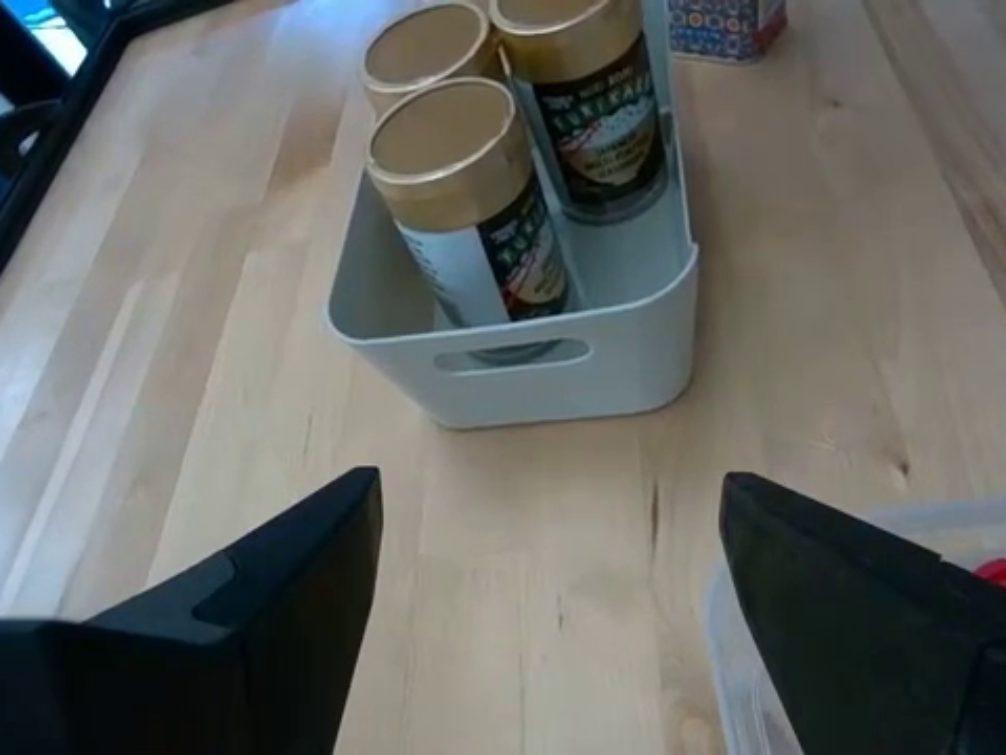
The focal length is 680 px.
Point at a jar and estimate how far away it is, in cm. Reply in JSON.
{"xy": [436, 42], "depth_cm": 27.5}
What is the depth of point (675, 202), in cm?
33.5
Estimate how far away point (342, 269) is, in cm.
27.3
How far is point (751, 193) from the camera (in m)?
0.328
